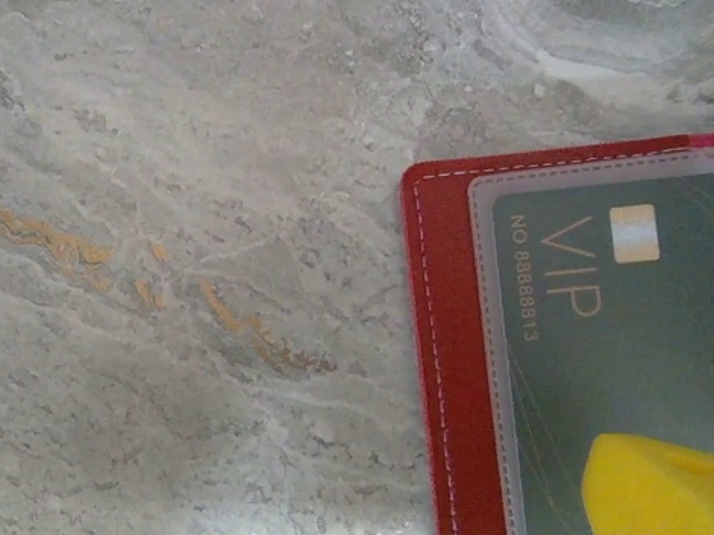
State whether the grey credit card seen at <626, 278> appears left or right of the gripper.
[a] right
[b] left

a

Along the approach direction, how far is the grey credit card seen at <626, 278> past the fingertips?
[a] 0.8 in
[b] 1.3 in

b

